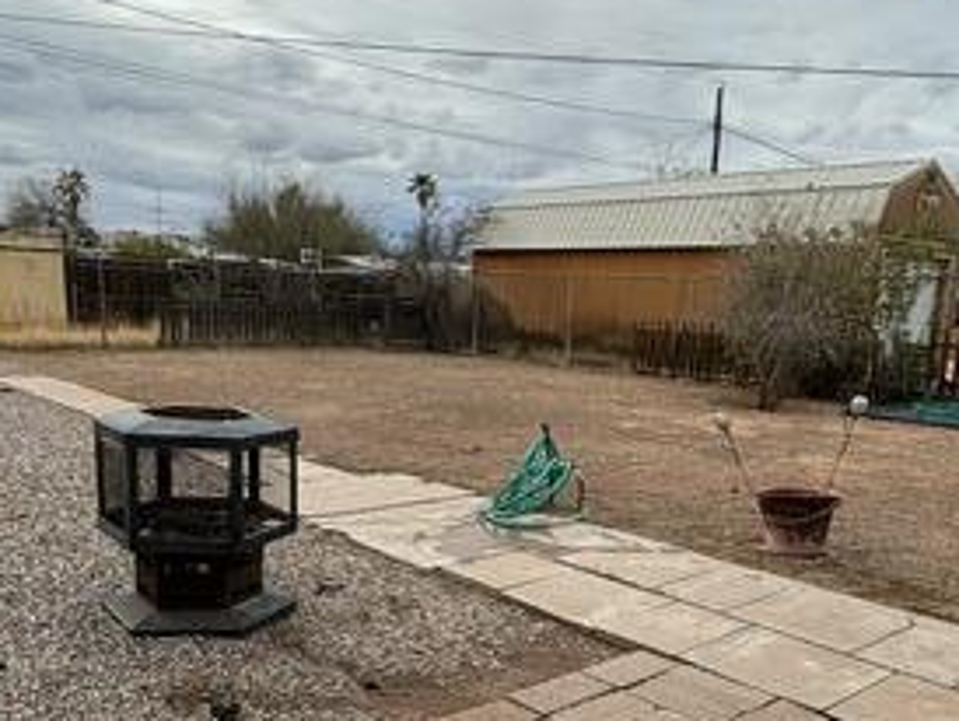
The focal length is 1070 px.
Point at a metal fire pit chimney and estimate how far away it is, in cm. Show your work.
Location: (197, 512)
Edge pixels: (187, 407), (208, 631)
Span in the image = √((208 - 187)² + (631 - 407)²) = 225 px
Actual span ≈ 82.1 cm
Depth = focal length · actual span / span in the image = 1070 · 82.1 / 225 = 390.4 cm
